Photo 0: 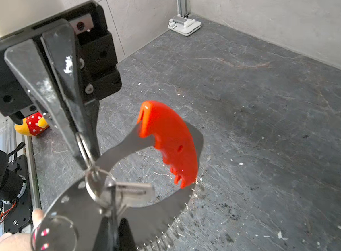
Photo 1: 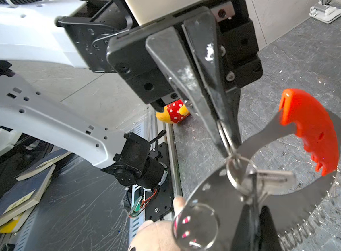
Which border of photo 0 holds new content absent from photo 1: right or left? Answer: right
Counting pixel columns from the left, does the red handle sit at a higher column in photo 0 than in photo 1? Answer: no
